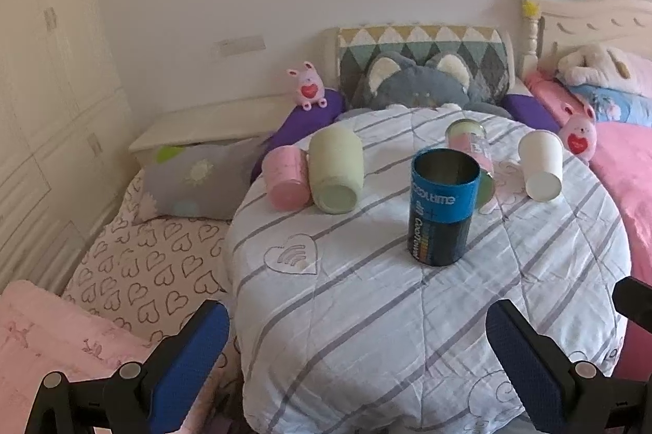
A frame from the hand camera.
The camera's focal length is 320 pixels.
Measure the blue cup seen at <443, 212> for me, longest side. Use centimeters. approx. 12.2 centimeters
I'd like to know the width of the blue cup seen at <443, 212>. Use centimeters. approx. 6.3 centimeters
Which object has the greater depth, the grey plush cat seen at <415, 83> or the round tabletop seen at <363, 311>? the grey plush cat
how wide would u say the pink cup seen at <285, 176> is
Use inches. approx. 2.2 inches
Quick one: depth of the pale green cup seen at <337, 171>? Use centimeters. approx. 38.6 centimeters
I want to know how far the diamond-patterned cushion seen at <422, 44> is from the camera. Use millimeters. approx. 1084 millimeters
